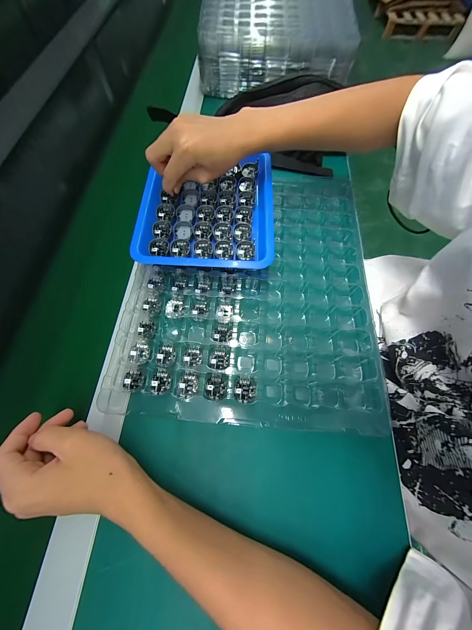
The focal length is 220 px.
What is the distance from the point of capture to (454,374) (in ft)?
0.821

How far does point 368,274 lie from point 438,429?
26.9 cm

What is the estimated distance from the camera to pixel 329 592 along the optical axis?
0.171 metres

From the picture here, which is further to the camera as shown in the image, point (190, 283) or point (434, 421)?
point (190, 283)

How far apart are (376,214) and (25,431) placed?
66.37 inches

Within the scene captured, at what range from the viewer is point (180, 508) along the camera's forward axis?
0.610 ft

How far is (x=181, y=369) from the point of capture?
0.254 m

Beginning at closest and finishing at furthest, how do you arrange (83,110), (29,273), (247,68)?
(247,68) < (29,273) < (83,110)

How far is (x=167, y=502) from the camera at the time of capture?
185 millimetres

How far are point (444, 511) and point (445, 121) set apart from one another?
369 millimetres

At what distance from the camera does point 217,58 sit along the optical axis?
0.417 meters

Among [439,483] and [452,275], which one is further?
[452,275]

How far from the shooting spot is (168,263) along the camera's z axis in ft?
0.847

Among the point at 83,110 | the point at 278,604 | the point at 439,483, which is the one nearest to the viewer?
the point at 278,604

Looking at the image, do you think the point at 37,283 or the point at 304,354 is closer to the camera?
the point at 304,354

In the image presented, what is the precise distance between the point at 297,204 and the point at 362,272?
15.8cm

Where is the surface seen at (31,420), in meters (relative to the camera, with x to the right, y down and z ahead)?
(-0.192, 0.099, 0.205)

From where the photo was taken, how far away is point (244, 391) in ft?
0.807

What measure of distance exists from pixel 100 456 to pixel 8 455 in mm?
71

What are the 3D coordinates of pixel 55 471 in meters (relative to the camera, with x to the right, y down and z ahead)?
(-0.144, 0.124, 0.173)

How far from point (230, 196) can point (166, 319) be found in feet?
0.647

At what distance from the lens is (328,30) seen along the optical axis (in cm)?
40.1

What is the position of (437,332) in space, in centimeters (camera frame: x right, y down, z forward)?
(25.7, 2.2, 27.8)
